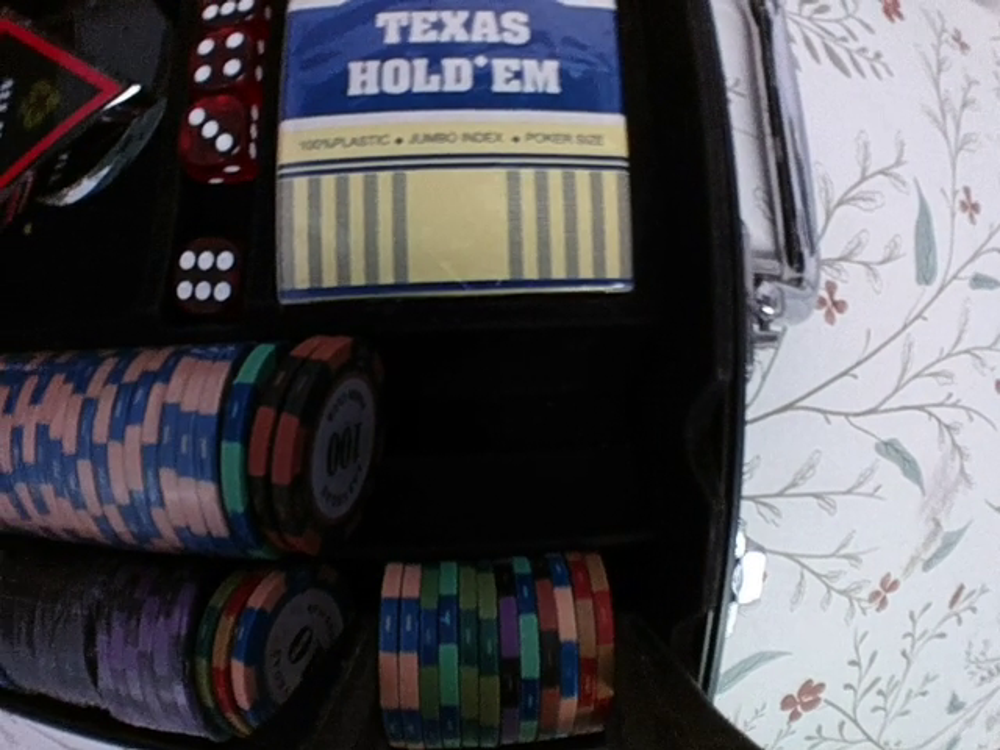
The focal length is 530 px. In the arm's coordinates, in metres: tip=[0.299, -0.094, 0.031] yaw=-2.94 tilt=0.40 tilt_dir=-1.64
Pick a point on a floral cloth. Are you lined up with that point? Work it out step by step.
Floral cloth: pixel (866, 649)
Going straight down, the gripper lands at: (496, 638)
Error right in the image ≈ 0.135 m
Error up in the image ≈ -0.051 m
Image right, in the arm's axes = (cos(yaw), sin(yaw)) = (cos(-2.94), sin(-2.94)) = (-0.980, -0.200)
Image up, in the arm's axes = (-sin(yaw), cos(yaw)) = (0.200, -0.980)
Move = error right × image right + error up × image up = 0.135 × (-0.980, -0.200) + (-0.051) × (0.200, -0.980) = (-0.143, 0.023) m
Target = tip + move = (0.299, -0.094) + (-0.143, 0.023) = (0.156, -0.071) m
Distance to move = √((-0.143)² + 0.023²) = 0.145 m
Lined up (within 0.02 m)? 0.145 ≥ 0.02, so no
